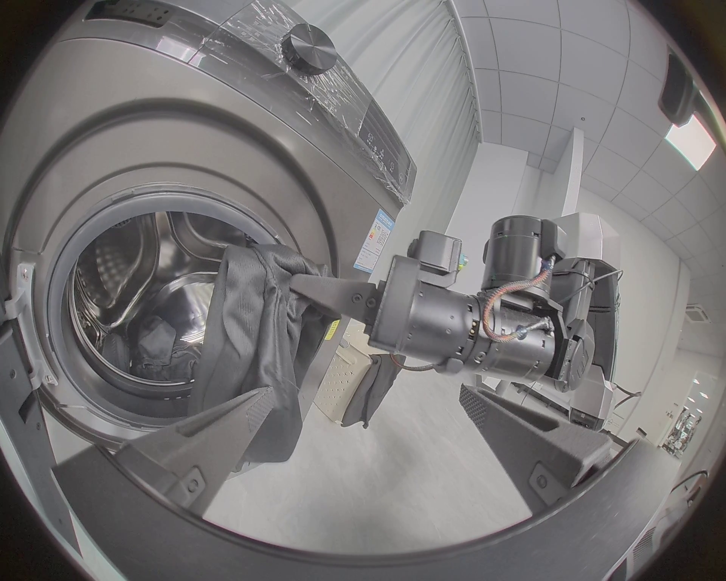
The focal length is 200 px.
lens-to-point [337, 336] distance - 395 millimetres
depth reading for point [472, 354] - 119 millimetres
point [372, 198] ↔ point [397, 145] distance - 105 millimetres
